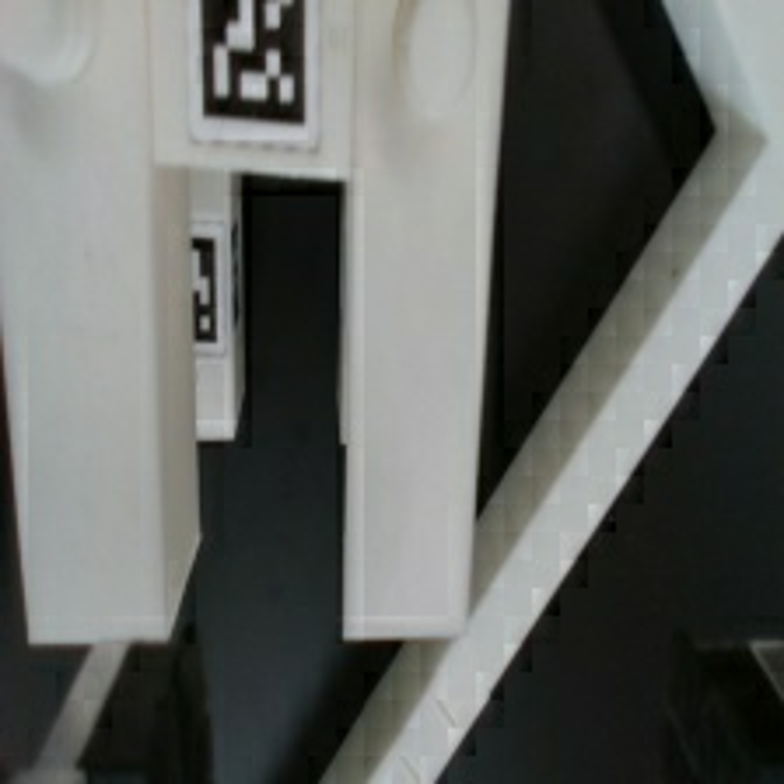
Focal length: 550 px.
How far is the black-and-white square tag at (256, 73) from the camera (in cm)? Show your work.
Physical span ≈ 2.4 cm
Opposite edges: (190, 73), (316, 73)
Apparent span = 316 − 190 = 126 px
Distance = focal length × physical span ÷ apparent span = 550 × 2.4 ÷ 126 = 10.5 cm
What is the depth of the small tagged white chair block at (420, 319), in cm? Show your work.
Physical span ≈ 3.0 cm
Opposite edges: (347, 315), (484, 323)
Apparent span = √((484 − 347)² + (323 − 315)²) = 137 px
Distance = focal length × physical span ÷ apparent span = 550 × 3.0 ÷ 137 = 12.0 cm
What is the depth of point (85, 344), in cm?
11.4
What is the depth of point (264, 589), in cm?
23.8
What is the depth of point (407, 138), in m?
0.11
